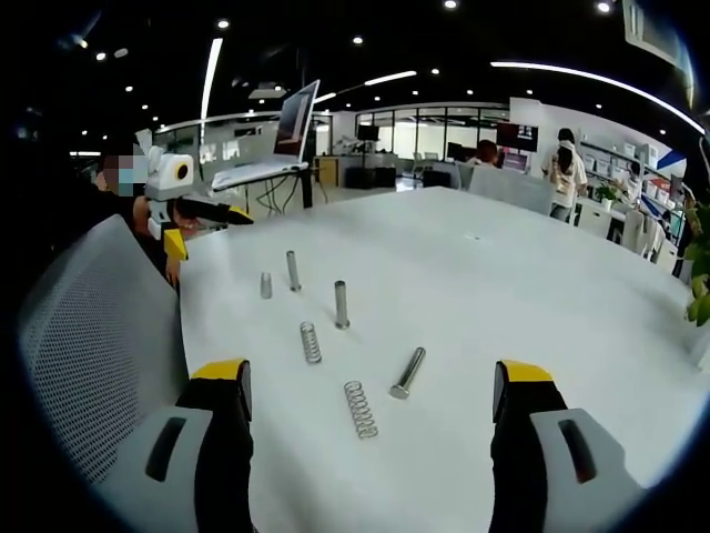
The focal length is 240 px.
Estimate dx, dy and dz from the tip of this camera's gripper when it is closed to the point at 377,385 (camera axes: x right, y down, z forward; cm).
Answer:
(0.9, 5.2, 6.9)

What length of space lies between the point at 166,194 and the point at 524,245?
74.2 cm

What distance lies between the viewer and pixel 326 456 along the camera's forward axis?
130 millimetres

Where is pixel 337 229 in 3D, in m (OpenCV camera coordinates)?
(-0.063, -0.079, 0.574)

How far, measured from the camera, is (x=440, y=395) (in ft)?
0.589

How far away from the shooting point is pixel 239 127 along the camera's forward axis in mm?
4319

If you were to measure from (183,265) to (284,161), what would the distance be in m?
0.442

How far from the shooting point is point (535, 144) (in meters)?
2.851

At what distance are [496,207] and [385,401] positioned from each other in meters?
0.969

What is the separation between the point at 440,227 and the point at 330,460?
1.919 ft

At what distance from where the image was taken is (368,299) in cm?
31.7

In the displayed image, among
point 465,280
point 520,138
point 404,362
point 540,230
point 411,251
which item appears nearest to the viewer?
point 404,362

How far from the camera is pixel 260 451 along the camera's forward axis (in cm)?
12.6

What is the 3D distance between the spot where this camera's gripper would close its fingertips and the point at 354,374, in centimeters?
9.4

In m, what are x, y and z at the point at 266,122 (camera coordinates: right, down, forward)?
(-2.307, -3.311, 4.560)

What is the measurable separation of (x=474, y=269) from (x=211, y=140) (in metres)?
6.023

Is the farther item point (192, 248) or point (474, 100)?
point (474, 100)

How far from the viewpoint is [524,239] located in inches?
21.38

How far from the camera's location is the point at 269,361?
0.215 m

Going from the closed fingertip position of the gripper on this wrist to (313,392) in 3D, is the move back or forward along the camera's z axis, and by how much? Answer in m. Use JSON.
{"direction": "forward", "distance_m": 0.060}

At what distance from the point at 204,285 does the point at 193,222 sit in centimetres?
11.0

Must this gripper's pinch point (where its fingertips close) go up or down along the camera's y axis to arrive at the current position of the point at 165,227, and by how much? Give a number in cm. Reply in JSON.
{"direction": "up", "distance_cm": 10.4}

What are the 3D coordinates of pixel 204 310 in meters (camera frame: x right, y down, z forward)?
(-0.231, 0.071, 0.279)

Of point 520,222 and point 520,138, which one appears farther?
point 520,138

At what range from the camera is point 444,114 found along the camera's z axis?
4.556 m

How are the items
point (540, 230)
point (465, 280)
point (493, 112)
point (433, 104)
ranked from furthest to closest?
point (433, 104) > point (493, 112) > point (540, 230) > point (465, 280)

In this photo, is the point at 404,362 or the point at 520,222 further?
the point at 520,222
